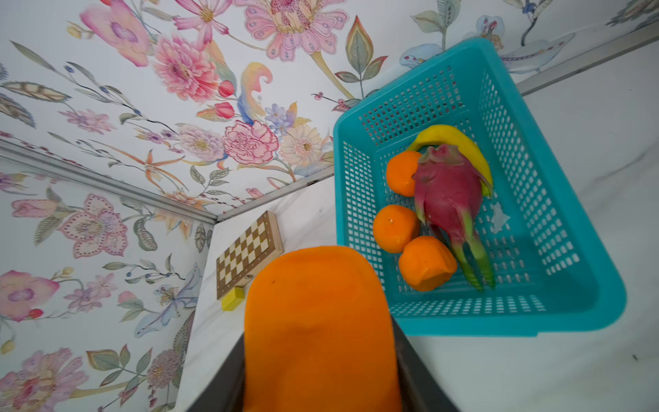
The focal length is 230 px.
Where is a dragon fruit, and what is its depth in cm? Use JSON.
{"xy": [447, 179], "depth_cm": 29.8}
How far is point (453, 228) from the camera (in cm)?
30.9
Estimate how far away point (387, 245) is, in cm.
36.6
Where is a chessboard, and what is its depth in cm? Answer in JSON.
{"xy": [257, 248], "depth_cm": 60.0}
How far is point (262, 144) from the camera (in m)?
0.562
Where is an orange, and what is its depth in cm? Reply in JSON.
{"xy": [426, 262], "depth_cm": 29.9}
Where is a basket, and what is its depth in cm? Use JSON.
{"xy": [559, 289], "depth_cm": 24.6}
